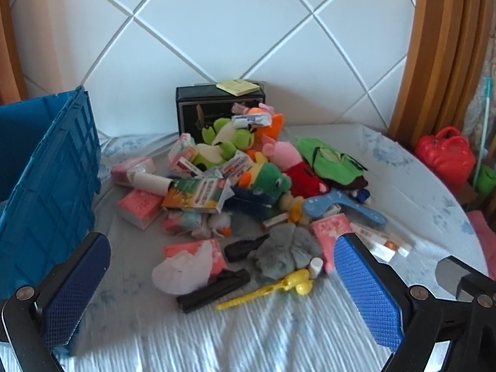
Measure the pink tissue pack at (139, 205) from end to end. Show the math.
Physical size ≈ 8.7 cm
Endpoints: (129, 222), (148, 192)
Size in pixels = √((148 − 129)² + (222 − 192)²) = 36 px
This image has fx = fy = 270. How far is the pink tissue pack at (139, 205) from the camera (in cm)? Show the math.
Distance = focal length × physical size ÷ size in pixels = 270 × 8.7 ÷ 36 = 65.2 cm
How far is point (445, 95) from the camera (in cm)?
89.9
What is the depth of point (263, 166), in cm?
64.7
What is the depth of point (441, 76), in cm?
82.8
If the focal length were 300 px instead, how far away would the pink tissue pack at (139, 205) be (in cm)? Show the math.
Distance = focal length × physical size ÷ size in pixels = 300 × 8.7 ÷ 36 = 72.5 cm
